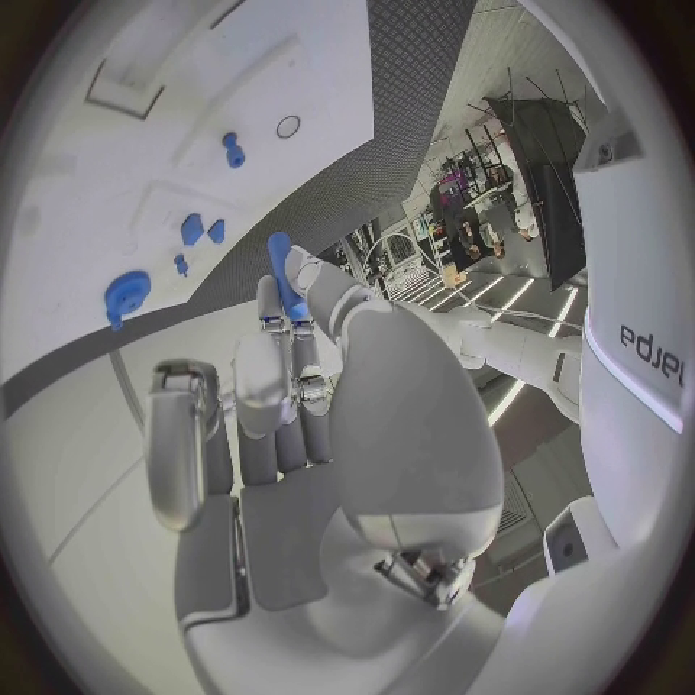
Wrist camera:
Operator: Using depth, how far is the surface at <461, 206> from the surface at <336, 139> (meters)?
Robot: 2.566 meters
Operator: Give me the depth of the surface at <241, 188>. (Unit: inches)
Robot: 6.4 inches
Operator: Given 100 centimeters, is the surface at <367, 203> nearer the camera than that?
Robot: yes
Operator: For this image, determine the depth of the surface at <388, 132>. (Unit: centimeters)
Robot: 19.7 centimeters
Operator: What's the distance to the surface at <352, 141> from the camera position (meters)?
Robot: 0.185 meters
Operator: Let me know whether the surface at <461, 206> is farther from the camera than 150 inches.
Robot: no
